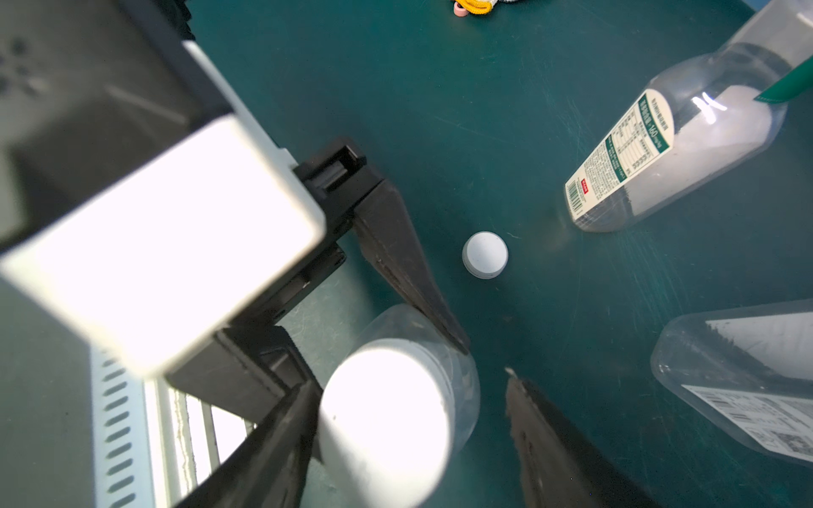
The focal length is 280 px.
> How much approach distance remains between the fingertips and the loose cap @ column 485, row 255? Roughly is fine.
17 centimetres from the fingertips.
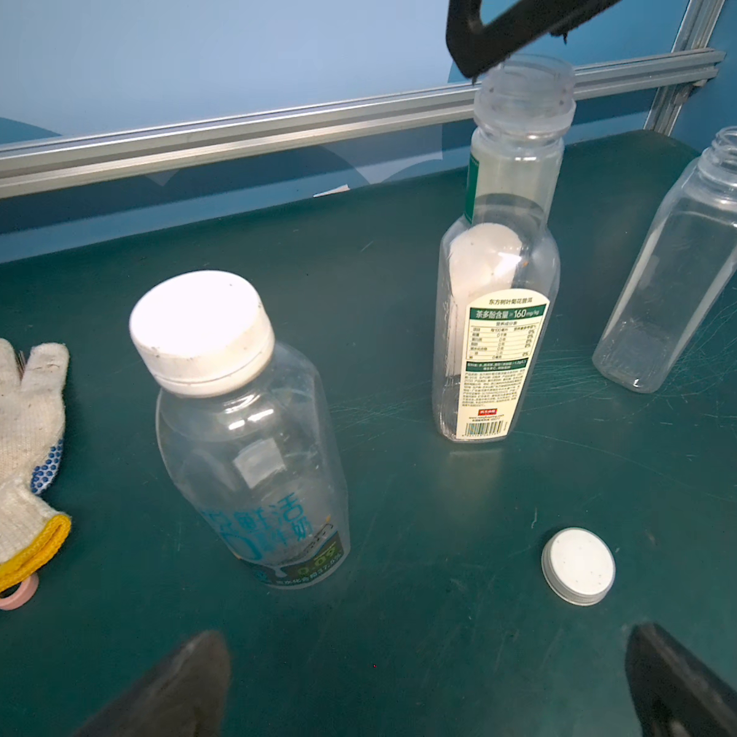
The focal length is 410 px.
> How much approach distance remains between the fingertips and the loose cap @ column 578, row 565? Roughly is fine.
11 centimetres from the fingertips.
